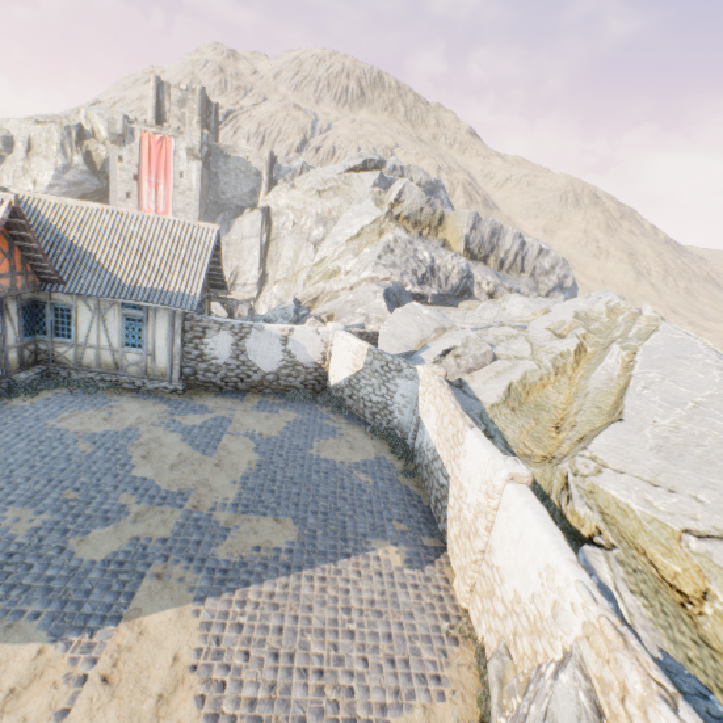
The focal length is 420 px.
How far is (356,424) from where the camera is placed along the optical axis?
16.5 metres

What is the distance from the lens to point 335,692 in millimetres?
6576

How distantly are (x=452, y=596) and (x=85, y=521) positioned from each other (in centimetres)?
811

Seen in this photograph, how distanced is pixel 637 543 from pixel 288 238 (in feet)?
130

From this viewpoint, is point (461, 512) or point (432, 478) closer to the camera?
point (461, 512)

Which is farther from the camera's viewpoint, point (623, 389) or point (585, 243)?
point (585, 243)

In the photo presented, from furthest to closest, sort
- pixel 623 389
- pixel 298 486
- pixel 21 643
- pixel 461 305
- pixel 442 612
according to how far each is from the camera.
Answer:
pixel 461 305
pixel 623 389
pixel 298 486
pixel 442 612
pixel 21 643

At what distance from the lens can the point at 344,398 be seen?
1798 cm

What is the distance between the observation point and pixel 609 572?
6829mm

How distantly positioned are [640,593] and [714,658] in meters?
1.09

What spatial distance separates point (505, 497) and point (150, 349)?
1393cm

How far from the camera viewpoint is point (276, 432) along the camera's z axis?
1476 cm

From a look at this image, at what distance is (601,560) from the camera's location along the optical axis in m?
7.07

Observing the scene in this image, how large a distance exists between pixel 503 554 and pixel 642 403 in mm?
6845

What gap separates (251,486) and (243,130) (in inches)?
3338

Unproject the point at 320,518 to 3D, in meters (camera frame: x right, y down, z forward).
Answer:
(-1.02, 4.00, 10.61)

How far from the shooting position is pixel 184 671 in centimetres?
654

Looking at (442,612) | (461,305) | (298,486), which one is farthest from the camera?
(461,305)

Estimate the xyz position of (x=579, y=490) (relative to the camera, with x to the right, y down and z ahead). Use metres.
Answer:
(4.67, 2.75, 8.84)

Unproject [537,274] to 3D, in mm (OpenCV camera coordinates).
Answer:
(16117, -7905, 38180)

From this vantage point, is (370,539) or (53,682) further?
(370,539)

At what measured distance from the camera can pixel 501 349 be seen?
18.2 meters

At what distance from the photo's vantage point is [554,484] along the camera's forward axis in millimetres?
9845
